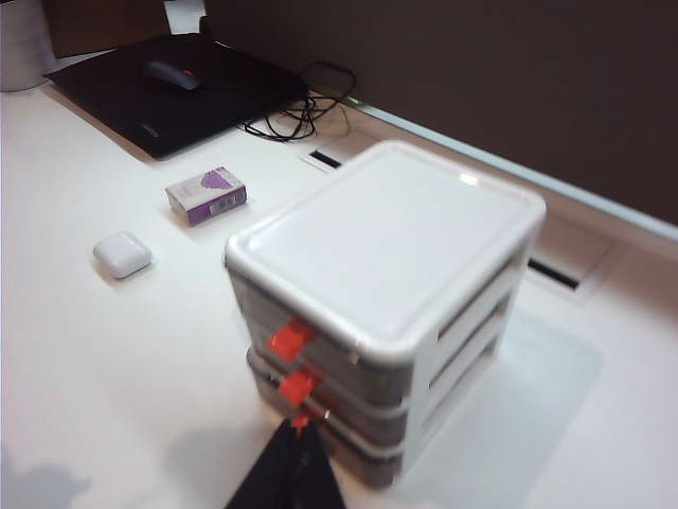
[request] How do point (150, 475) and point (99, 64) compare, which is closer to the camera?
[reply] point (150, 475)
[request] the depth at point (262, 248) (cm)?
[reply] 27.6 centimetres
[request] please estimate depth for point (447, 407)
[cm]
[reply] 35.2 centimetres
[request] i need the depth for point (587, 335)
[cm]
[reply] 42.1 centimetres
